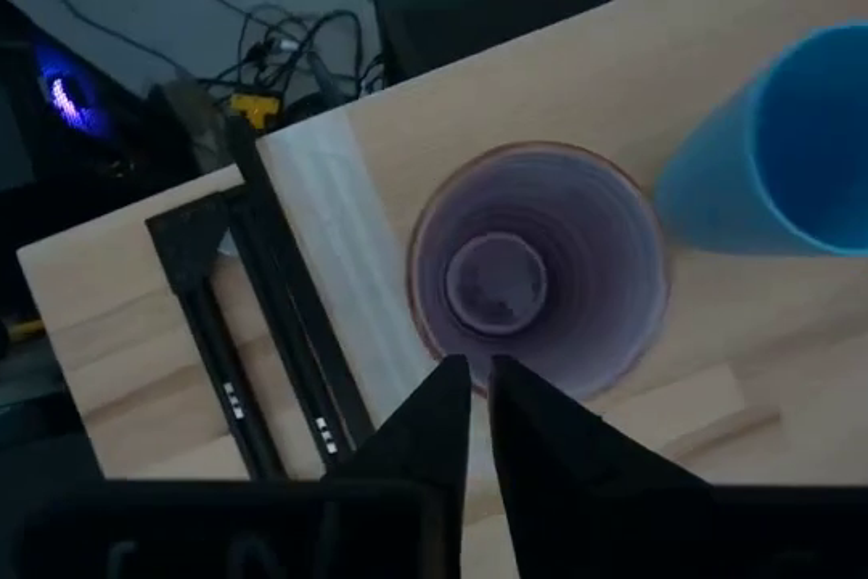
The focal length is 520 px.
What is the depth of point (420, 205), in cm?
26.8
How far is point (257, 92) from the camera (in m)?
1.251
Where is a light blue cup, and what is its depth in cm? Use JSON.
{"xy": [809, 171], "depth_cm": 21.9}
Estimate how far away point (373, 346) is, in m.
0.265
